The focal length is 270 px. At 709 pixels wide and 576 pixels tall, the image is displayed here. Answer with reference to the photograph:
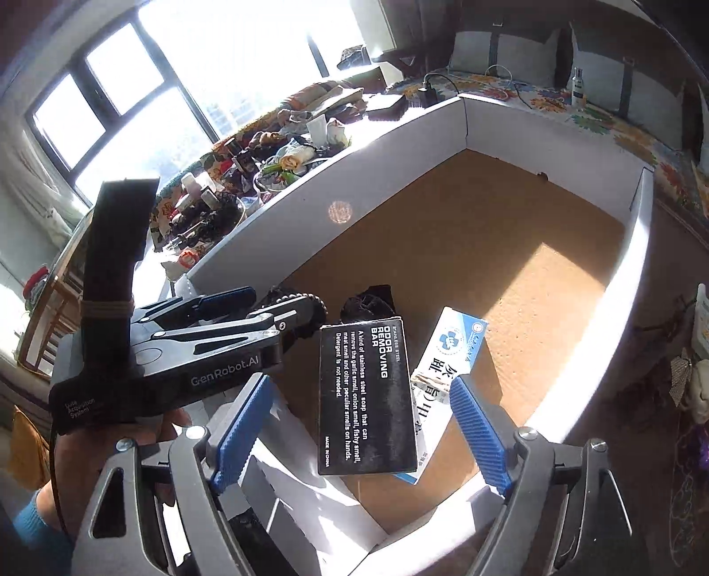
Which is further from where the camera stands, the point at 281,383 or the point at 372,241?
the point at 372,241

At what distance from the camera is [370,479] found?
187mm

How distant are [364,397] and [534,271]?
0.688ft

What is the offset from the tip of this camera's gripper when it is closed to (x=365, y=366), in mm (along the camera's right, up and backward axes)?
(3, -4, -47)

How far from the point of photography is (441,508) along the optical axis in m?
0.154

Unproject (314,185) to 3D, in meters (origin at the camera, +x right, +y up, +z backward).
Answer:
(-0.048, 0.128, -0.273)

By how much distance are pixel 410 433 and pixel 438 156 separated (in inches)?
14.76

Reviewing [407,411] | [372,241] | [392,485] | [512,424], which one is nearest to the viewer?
[512,424]

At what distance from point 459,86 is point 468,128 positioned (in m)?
0.741

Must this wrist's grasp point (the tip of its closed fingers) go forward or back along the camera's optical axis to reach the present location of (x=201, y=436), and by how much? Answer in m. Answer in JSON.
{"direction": "back", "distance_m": 0.062}

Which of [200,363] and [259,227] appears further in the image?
[259,227]

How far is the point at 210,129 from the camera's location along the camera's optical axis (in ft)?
6.793

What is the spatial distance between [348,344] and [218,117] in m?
3.041

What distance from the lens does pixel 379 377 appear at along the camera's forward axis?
17.1 centimetres

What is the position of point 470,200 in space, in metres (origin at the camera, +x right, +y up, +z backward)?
(0.142, 0.132, -0.310)

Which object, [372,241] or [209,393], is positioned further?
[372,241]

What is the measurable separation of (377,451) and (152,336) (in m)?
0.149

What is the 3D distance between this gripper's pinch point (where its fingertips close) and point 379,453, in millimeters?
57

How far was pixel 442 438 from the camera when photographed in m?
0.189

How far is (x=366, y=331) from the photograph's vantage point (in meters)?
0.189

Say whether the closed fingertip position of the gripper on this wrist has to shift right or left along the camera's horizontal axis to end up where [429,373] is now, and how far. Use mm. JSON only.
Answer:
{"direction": "right", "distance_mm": 52}

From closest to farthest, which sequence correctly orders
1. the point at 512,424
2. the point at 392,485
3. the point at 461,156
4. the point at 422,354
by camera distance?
the point at 512,424 < the point at 392,485 < the point at 422,354 < the point at 461,156

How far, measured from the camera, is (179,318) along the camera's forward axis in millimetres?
169

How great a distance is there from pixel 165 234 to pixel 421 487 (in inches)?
42.55

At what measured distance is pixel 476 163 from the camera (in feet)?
1.148

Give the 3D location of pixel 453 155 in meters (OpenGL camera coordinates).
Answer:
(0.153, 0.240, -0.374)

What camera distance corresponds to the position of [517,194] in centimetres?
29.4
